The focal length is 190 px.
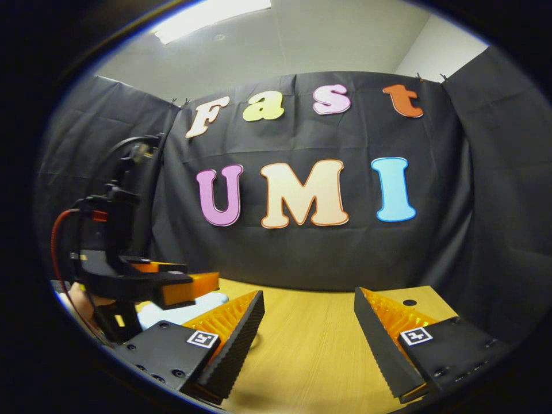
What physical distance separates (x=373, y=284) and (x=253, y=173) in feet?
2.54

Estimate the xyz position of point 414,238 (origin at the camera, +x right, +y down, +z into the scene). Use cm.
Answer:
(54.6, 14.2, 57.7)

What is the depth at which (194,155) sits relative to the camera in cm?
100.4

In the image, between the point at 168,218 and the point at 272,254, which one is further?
the point at 168,218

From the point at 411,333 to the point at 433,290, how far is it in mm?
796

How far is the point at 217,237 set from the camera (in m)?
0.87

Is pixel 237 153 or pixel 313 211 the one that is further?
pixel 237 153

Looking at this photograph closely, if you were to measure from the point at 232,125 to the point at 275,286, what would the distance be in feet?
3.37

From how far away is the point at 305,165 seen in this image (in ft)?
2.59

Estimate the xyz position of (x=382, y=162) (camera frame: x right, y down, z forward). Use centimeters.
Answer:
(44.6, -22.4, 68.0)

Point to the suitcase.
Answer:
(183, 314)

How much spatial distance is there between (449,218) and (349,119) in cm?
72.9

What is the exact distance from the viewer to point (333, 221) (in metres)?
0.70

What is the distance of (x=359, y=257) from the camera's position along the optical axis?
65.1cm

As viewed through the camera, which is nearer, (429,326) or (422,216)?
(429,326)

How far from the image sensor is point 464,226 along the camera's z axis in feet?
1.63

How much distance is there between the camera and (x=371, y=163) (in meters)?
0.70

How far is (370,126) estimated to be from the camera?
0.75m
